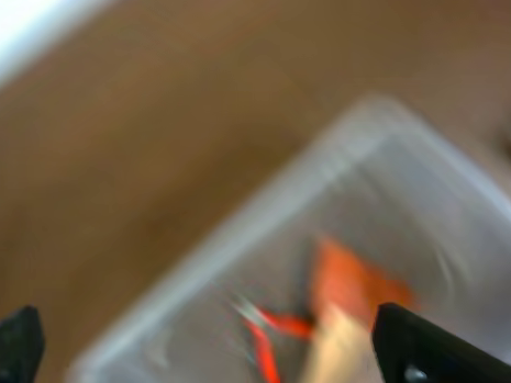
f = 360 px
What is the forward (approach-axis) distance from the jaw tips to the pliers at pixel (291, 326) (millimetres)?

189

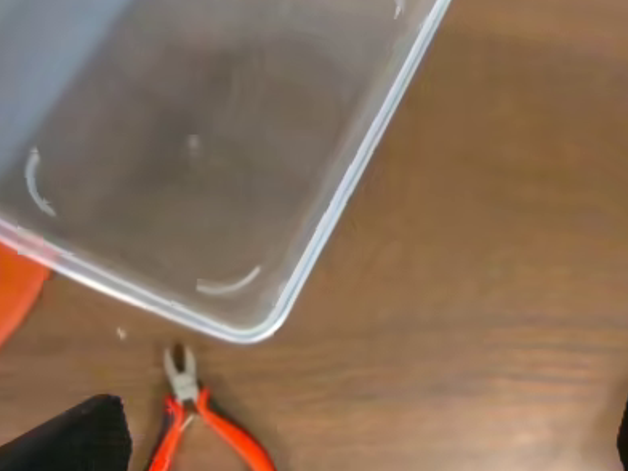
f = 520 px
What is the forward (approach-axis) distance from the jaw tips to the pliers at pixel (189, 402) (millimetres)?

152

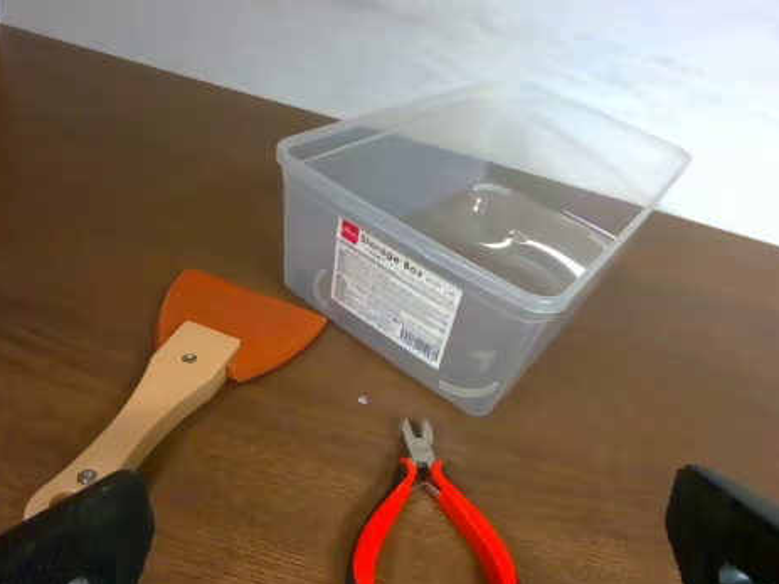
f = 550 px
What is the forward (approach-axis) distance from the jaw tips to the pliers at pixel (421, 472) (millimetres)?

139

